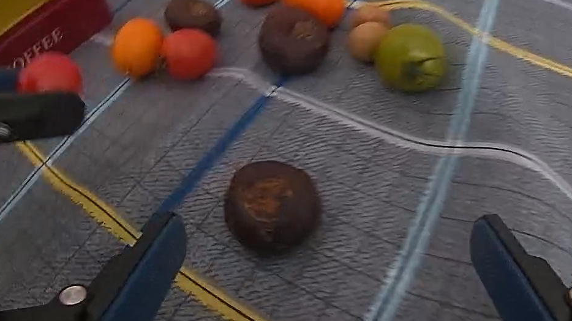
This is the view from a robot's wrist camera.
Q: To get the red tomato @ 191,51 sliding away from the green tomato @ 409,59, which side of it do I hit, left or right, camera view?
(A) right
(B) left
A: A
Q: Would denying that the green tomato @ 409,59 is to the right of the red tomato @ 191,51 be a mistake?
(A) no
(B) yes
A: B
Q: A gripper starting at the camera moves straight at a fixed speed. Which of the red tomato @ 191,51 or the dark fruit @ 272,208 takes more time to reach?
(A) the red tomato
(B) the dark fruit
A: A
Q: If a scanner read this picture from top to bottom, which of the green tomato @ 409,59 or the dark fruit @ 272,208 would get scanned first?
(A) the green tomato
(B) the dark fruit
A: A
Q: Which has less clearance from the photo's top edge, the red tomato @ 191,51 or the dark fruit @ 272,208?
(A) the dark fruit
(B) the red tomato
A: B
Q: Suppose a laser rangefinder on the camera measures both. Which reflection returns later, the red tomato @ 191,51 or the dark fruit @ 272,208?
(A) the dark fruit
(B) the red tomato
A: B
